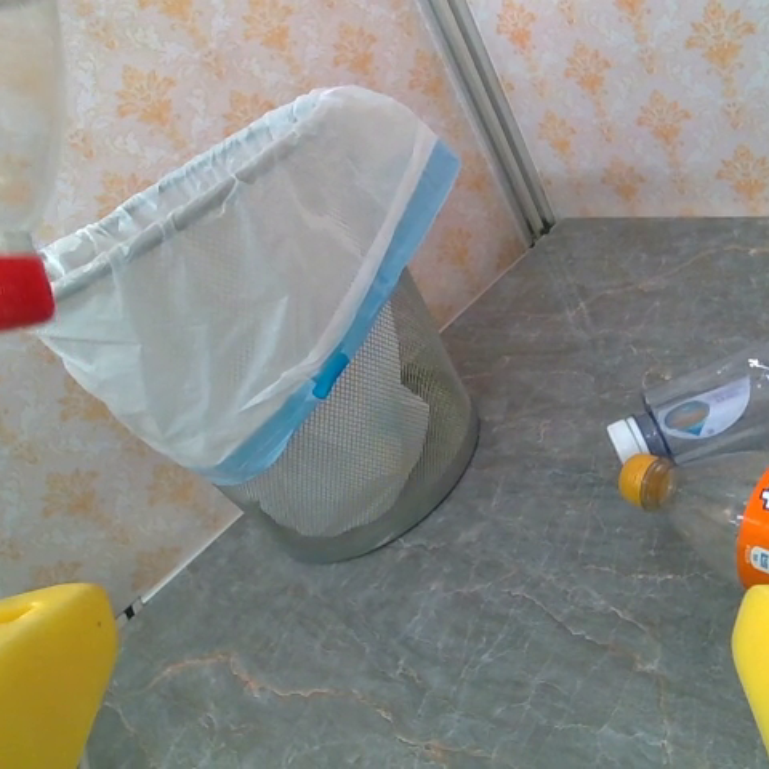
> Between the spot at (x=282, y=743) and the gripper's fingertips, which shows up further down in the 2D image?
the spot at (x=282, y=743)
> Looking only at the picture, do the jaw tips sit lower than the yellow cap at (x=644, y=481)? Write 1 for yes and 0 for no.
1
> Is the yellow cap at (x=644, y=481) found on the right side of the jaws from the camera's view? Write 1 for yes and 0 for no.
1
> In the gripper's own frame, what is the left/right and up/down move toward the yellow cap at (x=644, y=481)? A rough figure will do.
right by 12 cm / down by 13 cm
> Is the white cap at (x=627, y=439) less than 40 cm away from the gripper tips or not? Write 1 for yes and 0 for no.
1
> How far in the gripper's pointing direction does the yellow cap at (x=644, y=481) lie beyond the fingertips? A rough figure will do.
about 22 cm
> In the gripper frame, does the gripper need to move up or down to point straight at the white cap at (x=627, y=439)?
down
